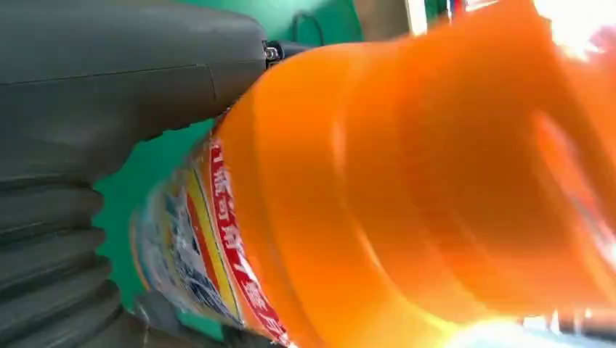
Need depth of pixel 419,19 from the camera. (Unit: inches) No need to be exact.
24 in
